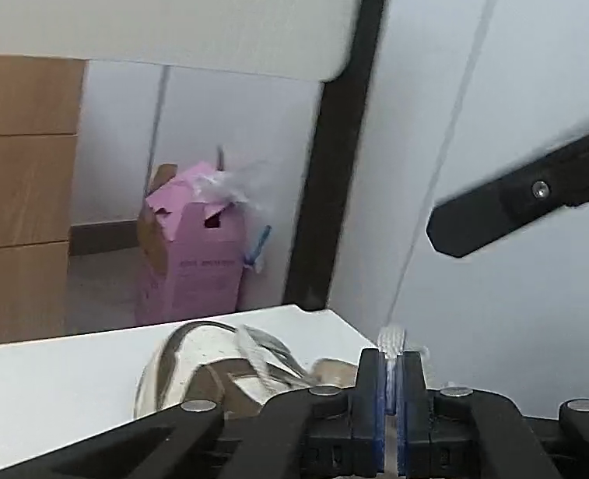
the white table at (8, 390) camera range:
31.8 centimetres.
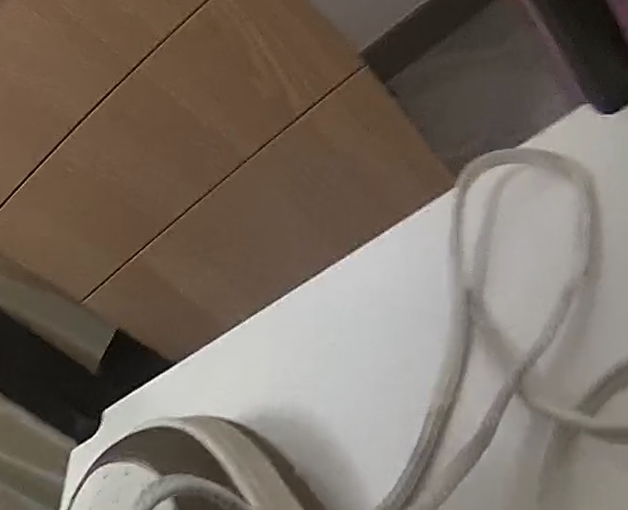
the sneaker at (214, 448) camera range:
21.8 centimetres.
